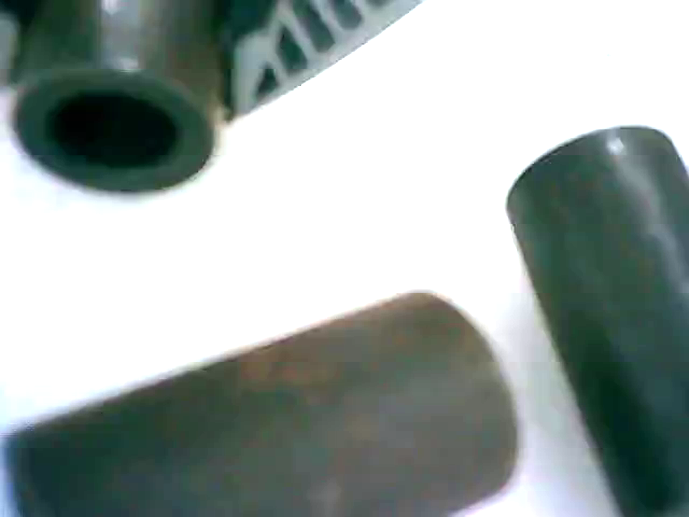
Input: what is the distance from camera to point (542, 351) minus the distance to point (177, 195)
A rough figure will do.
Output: 2 cm.
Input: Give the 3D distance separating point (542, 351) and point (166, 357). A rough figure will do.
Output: 11 cm.
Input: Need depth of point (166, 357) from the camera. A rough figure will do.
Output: 15 cm.
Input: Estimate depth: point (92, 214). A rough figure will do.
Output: 13 cm.
